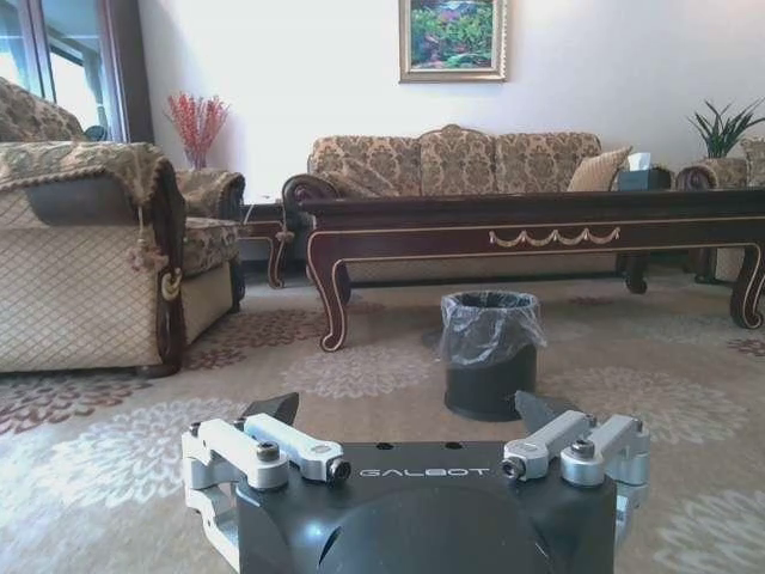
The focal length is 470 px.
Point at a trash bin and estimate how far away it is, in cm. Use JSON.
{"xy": [493, 334], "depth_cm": 103.6}
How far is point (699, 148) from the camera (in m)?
3.613
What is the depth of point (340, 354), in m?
1.584
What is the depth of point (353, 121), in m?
3.459
